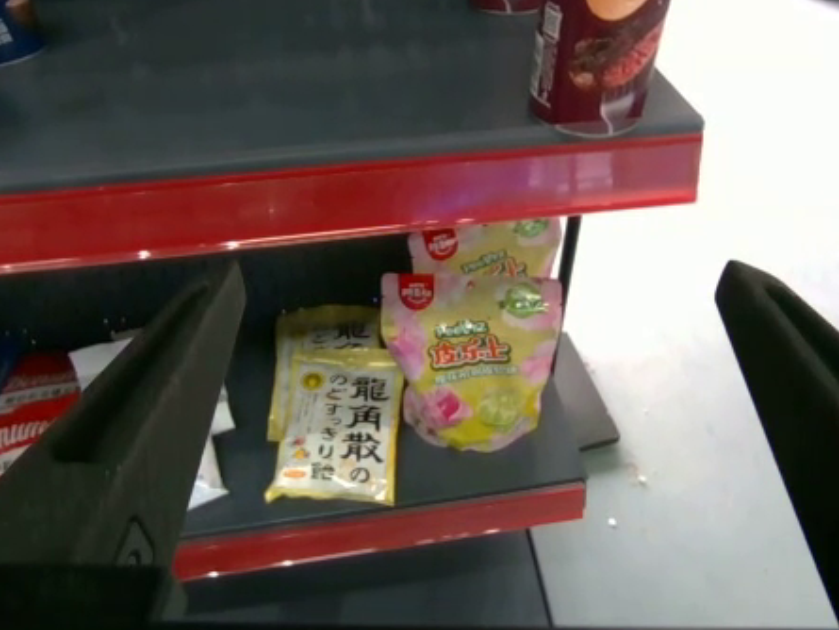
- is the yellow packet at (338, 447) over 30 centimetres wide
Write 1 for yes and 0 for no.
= 0
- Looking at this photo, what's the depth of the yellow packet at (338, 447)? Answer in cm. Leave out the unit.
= 68.2
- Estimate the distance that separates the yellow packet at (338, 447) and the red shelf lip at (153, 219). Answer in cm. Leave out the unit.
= 40.8
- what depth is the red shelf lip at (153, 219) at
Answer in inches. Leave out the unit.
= 13.1
